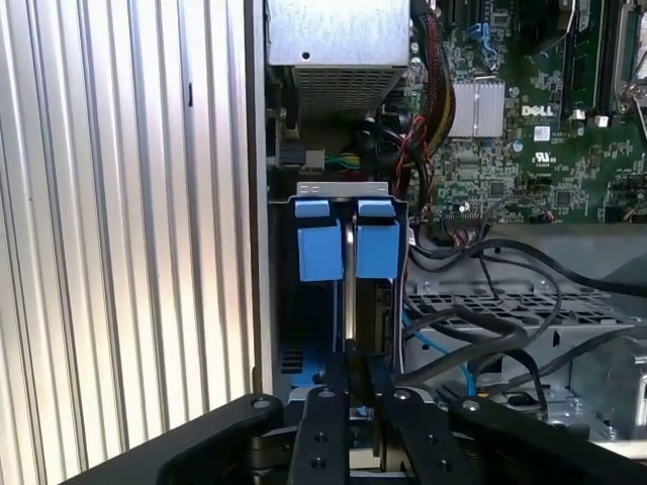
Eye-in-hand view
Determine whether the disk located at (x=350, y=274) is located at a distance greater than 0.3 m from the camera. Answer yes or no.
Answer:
No.
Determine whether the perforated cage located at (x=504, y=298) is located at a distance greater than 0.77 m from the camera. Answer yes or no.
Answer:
No.
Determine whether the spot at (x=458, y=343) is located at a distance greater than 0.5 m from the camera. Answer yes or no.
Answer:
No.
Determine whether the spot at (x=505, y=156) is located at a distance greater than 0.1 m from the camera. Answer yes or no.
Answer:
Yes.
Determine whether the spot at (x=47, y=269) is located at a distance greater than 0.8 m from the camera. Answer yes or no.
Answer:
No.
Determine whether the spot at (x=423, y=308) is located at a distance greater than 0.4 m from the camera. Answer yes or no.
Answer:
No.
